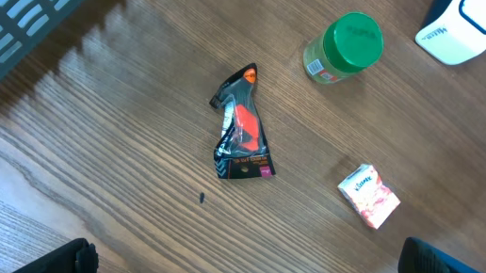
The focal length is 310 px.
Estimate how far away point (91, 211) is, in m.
0.342
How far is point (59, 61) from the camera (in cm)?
34.2
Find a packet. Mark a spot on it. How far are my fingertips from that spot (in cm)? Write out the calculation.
Where the fingertips would meet: at (244, 254), depth ~ 9.5 cm
Packet: at (241, 153), depth ~ 37.5 cm
Forward = object depth - fingertip depth = 37.5 - 9.5 = 28.0 cm
Right of the fingertips ~ -0.6 cm
Down from the fingertips ~ -2.5 cm
Straight-line distance = sqrt(forward**2 + right**2 + down**2) = sqrt(28.0**2 + (-0.6)**2 + (-2.5)**2) = 28.1 cm
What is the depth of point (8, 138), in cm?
32.5
